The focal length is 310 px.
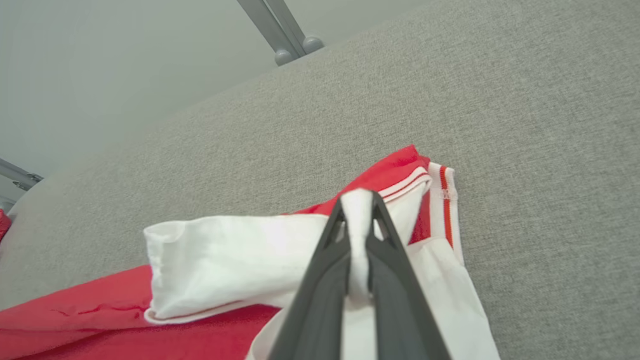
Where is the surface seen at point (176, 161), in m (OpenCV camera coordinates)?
(-0.147, -0.019, 0.335)

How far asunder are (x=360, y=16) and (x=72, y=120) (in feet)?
2.591

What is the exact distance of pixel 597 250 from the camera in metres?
0.134

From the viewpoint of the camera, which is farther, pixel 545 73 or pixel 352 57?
pixel 352 57

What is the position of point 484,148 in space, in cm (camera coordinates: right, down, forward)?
(10.1, -1.9, 18.5)

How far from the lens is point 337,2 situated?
0.568m

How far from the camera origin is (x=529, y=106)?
0.186 m

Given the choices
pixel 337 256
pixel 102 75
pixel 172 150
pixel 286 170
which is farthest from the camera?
pixel 102 75

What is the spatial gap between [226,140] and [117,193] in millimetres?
148

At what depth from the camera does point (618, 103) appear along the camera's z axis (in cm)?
16.2

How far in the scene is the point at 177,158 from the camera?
0.339 metres

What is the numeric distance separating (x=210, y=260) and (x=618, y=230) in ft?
0.609

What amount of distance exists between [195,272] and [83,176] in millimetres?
402

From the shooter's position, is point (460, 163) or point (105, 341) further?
point (105, 341)

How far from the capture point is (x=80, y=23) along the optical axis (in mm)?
625

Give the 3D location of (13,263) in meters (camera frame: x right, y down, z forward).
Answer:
(-0.376, 0.103, 0.399)

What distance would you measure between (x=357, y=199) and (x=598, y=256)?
0.127m

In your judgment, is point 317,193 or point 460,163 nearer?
point 460,163

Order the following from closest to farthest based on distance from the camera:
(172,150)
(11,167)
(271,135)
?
1. (271,135)
2. (172,150)
3. (11,167)

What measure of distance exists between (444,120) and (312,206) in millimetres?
108

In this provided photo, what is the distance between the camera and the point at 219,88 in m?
0.742

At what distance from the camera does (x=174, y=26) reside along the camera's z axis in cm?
62.5

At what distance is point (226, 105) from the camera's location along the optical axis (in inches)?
14.28
